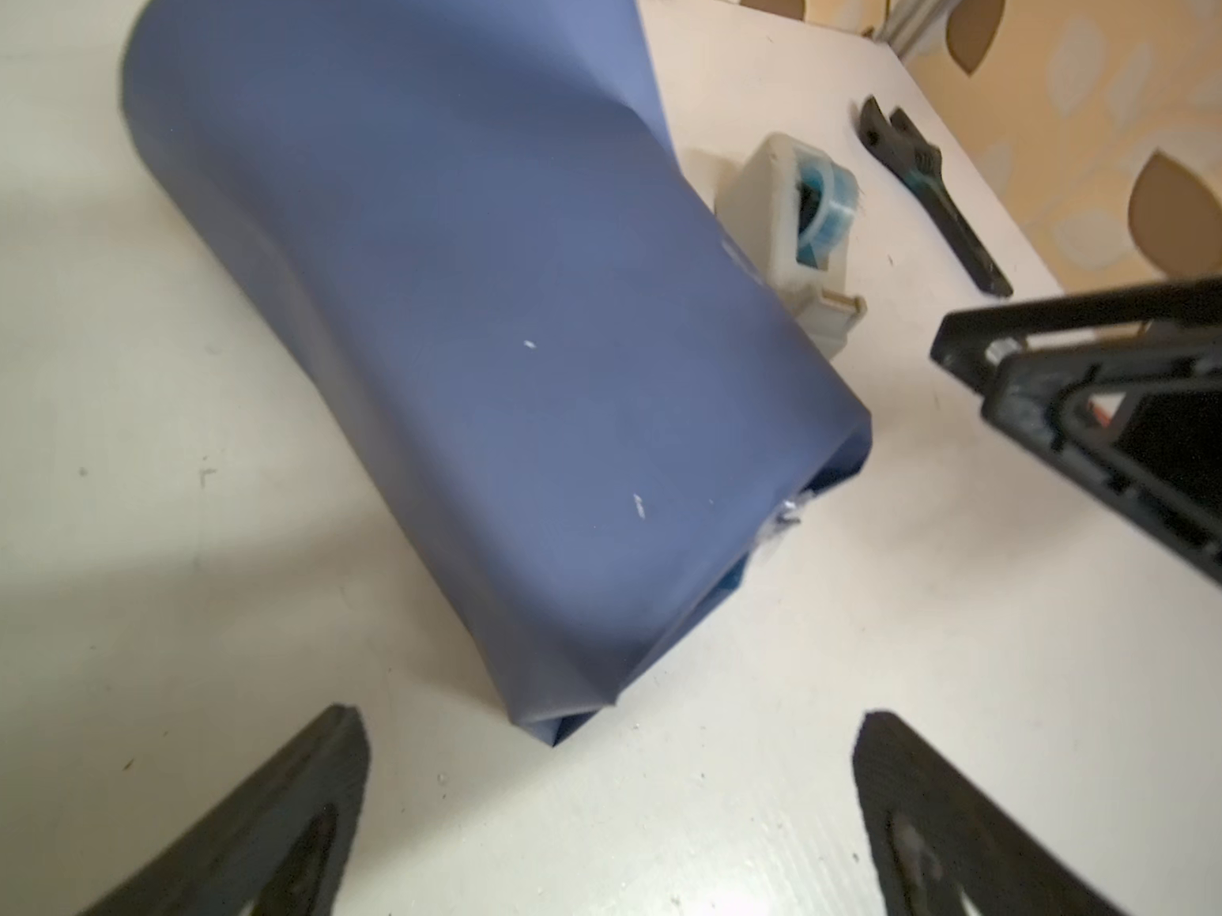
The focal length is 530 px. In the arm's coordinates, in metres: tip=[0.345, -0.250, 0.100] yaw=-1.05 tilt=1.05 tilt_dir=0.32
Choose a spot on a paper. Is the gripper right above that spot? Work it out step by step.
Paper: pixel (470, 337)
Spot straight below the gripper: (512, 766)
Gap right in the picture ≈ -0.035 m
Gap up in the picture ≈ 0.082 m
Picture right, in the arm's axes = (cos(yaw), sin(yaw)) = (cos(-1.05), sin(-1.05)) = (0.498, -0.867)
Picture up, in the arm's axes = (-sin(yaw), cos(yaw)) = (0.867, 0.498)
Move = gap right · picture right + gap up · picture up = -0.035 · (0.498, -0.867) + 0.082 · (0.867, 0.498) = (0.054, 0.071) m
Goal = tip + move = (0.345, -0.250) + (0.054, 0.071) = (0.399, -0.179) m
Length of the move = √(0.054² + 0.071²) = 0.089 m
Lined up (within 0.02 m)? 0.089 ≥ 0.02, so no
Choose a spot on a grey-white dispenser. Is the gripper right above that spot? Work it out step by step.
Grey-white dispenser: pixel (790, 231)
Spot straight below the gripper: (512, 766)
Gap right in the picture ≈ 0.116 m
Gap up in the picture ≈ 0.228 m
Picture right, in the arm's axes = (cos(yaw), sin(yaw)) = (cos(-1.05), sin(-1.05)) = (0.498, -0.867)
Picture up, in the arm's axes = (-sin(yaw), cos(yaw)) = (0.867, 0.498)
Move = gap right · picture right + gap up · picture up = 0.116 · (0.498, -0.867) + 0.228 · (0.867, 0.498) = (0.255, 0.013) m
Goal = tip + move = (0.345, -0.250) + (0.255, 0.013) = (0.600, -0.237) m
Length of the move = √(0.255² + 0.013²) = 0.255 m
Lined up (within 0.02 m)? 0.255 ≥ 0.02, so no
